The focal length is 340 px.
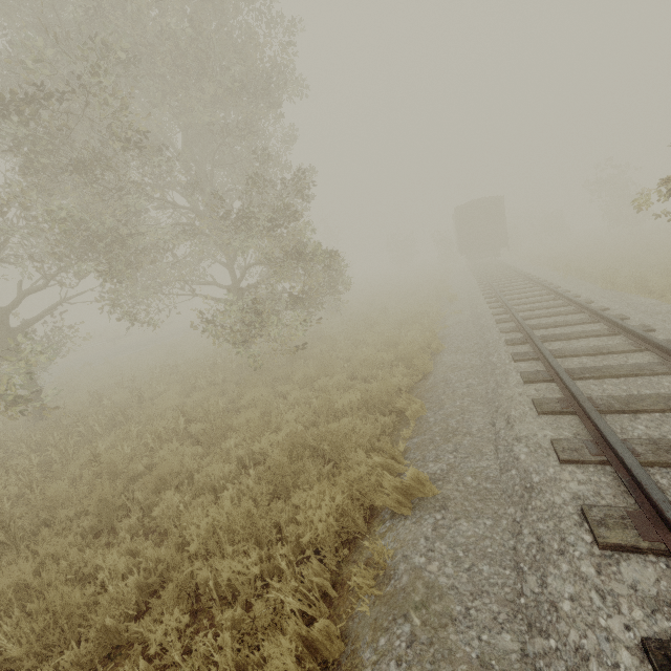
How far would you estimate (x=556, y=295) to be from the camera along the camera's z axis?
10.6 meters

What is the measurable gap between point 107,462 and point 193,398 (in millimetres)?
2785

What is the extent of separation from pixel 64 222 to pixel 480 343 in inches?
406

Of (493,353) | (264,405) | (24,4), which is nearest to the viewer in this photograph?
(493,353)

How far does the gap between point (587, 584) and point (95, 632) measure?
4.33m

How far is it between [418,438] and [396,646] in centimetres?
277

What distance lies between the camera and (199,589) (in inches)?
143

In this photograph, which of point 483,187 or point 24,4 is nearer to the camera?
point 24,4

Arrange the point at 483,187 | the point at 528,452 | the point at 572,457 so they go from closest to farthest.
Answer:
the point at 572,457, the point at 528,452, the point at 483,187

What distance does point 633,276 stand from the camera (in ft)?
39.2

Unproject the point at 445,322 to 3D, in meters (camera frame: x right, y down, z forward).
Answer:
(3.80, -0.46, 11.65)

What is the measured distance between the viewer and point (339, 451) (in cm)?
517

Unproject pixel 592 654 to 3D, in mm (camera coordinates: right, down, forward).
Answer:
(1460, 1811, 1903)

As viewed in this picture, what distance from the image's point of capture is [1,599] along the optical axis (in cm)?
347

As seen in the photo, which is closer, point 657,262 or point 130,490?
point 130,490

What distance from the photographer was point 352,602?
299 cm

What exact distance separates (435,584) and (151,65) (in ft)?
42.9

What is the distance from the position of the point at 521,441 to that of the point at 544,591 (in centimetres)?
184

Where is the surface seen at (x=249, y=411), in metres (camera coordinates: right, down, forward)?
(-1.84, 1.62, 7.14)

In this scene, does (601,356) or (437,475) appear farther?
(601,356)

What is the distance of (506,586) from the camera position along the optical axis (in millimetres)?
2494

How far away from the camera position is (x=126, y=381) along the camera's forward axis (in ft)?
40.5
